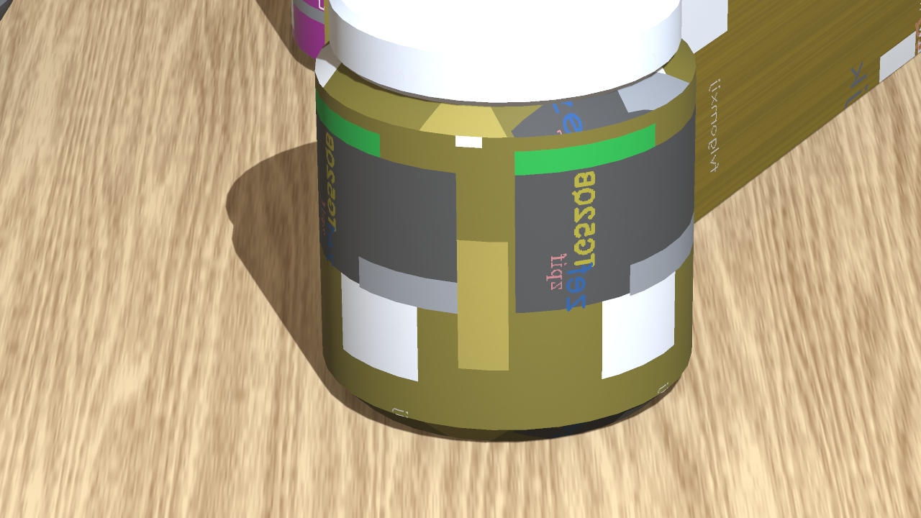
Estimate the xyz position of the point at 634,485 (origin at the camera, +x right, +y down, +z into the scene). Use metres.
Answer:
(0.039, 0.051, 0.900)

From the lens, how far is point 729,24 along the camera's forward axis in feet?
3.353

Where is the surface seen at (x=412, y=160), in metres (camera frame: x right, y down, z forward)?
(-0.011, -0.022, 0.890)

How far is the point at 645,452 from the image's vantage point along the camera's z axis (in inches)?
36.00

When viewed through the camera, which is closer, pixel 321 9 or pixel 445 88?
pixel 445 88

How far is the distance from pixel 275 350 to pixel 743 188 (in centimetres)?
15.3

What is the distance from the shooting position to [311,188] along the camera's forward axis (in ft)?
3.455

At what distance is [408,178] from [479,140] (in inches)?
0.81

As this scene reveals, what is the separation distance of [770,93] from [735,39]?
0.031m

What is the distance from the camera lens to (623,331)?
0.911m

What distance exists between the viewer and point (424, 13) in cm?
89.6

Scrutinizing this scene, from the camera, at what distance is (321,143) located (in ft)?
3.010

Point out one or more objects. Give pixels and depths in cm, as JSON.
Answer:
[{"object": "jar", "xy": [506, 210], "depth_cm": 88.9}]

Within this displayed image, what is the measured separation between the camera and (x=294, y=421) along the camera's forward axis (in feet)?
3.053

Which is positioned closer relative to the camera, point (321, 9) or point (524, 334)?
point (524, 334)

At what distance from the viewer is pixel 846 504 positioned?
0.890m

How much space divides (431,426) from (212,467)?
0.169 ft

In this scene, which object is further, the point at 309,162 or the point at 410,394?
the point at 309,162
